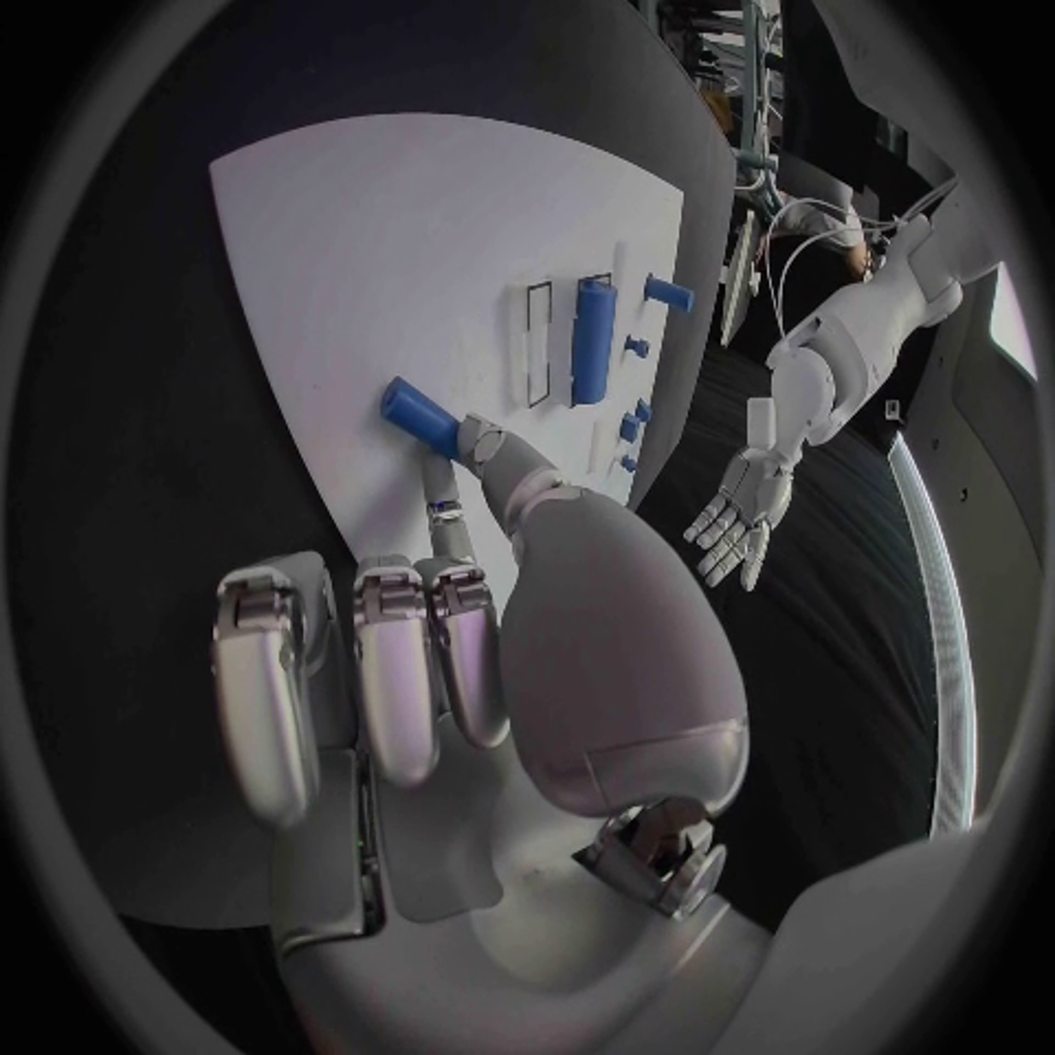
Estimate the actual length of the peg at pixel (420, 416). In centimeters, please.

3.9 centimeters

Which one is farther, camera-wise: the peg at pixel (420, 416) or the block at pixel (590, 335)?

the block

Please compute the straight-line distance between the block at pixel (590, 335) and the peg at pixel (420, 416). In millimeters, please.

109 millimeters

